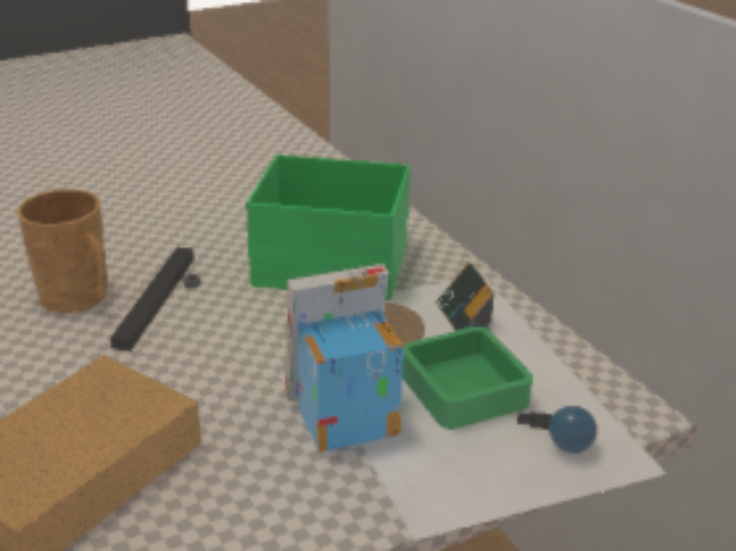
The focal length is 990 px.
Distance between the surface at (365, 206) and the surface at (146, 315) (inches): 12 in
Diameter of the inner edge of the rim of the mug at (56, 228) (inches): 3 in
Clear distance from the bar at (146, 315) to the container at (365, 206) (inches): 3 in
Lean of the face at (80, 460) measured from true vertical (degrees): 90 deg
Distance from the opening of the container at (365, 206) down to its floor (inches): 4 in
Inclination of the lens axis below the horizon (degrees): 31 deg
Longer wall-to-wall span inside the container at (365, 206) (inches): 6 in
